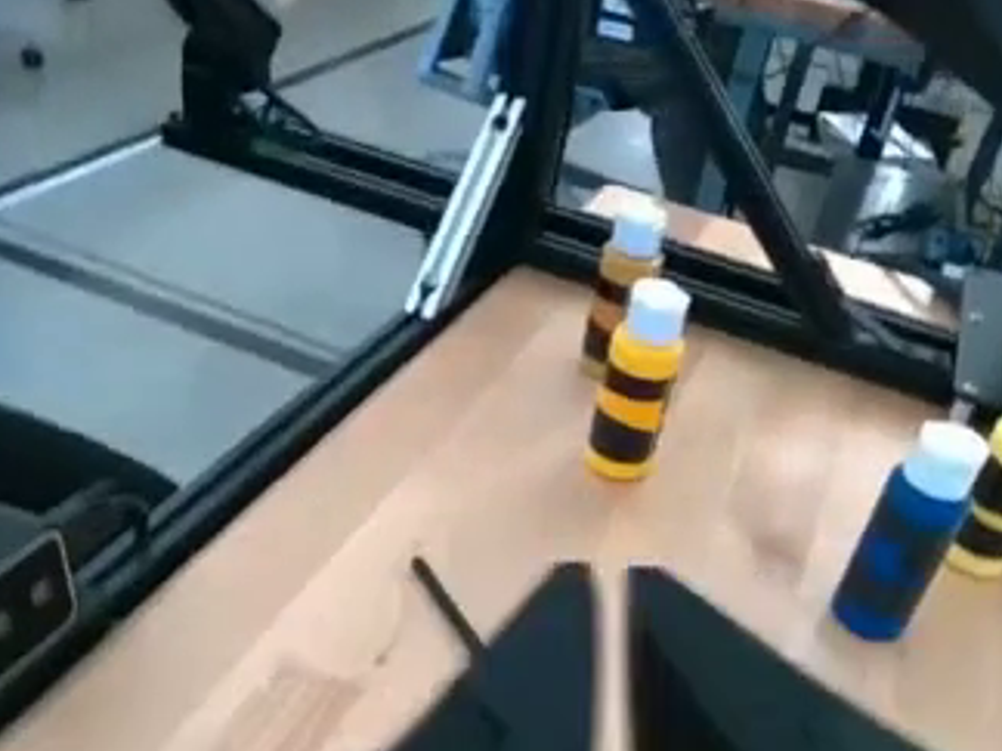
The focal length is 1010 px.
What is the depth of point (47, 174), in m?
2.532
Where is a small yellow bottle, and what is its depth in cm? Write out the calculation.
Location: (647, 341)
Edge pixels: (614, 476), (664, 278)
Size in the image = sqrt((664 - 614)^2 + (476 - 278)^2) = 204 px
Physical size: about 10.0 cm
Distance from the camera = focal length * physical size / size in the image = 1010 * 10.0 / 204 = 49.5 cm
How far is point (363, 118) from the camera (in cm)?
310.0
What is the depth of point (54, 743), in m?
0.336
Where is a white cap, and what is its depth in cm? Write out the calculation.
Location: (950, 449)
Edge pixels: (928, 495), (961, 429)
Size in the image = sqrt((961 - 928)^2 + (495 - 429)^2) = 74 px
Physical size: about 2.9 cm
Distance from the camera = focal length * physical size / size in the image = 1010 * 2.9 / 74 = 39.6 cm
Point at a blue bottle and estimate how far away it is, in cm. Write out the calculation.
Location: (923, 502)
Edge pixels: (874, 513), (946, 549)
Size in the image = sqrt((946 - 874)^2 + (549 - 513)^2) = 80 px
Physical size: about 3.2 cm
Distance from the camera = focal length * physical size / size in the image = 1010 * 3.2 / 80 = 40.4 cm
